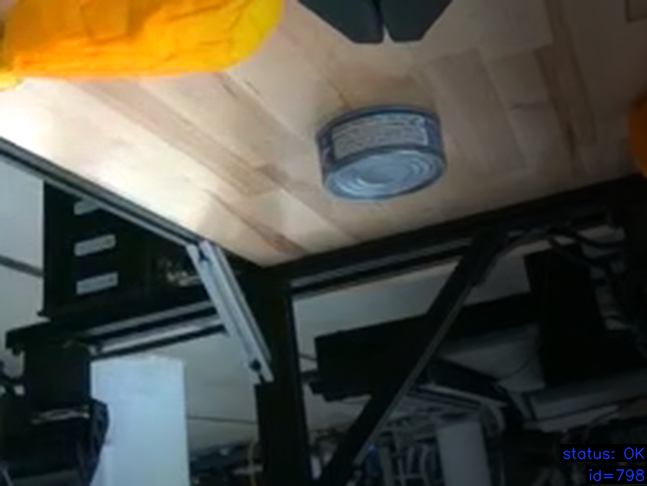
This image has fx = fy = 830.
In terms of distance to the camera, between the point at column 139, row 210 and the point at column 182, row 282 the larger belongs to the point at column 182, row 282.
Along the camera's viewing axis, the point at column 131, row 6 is 34 cm out.
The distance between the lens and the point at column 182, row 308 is 85 cm.
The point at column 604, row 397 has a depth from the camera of 108 cm.
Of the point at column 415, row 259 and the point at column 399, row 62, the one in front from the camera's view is the point at column 399, row 62.
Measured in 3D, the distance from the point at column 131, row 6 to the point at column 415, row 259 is 51 cm.
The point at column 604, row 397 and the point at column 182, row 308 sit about 57 cm from each other.
